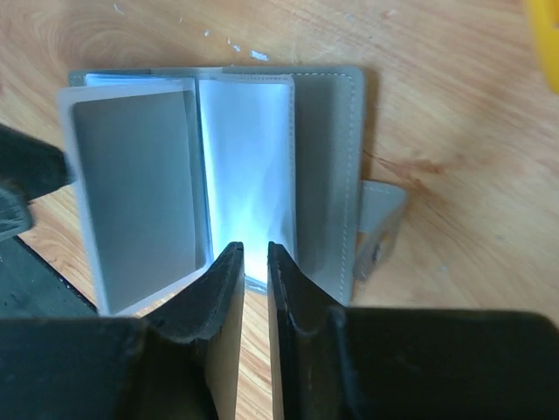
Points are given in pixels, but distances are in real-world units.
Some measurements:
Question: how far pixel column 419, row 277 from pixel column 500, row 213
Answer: 3.8 cm.

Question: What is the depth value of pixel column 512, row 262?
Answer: 13.5 cm.

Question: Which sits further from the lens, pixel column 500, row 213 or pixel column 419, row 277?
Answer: Pixel column 419, row 277.

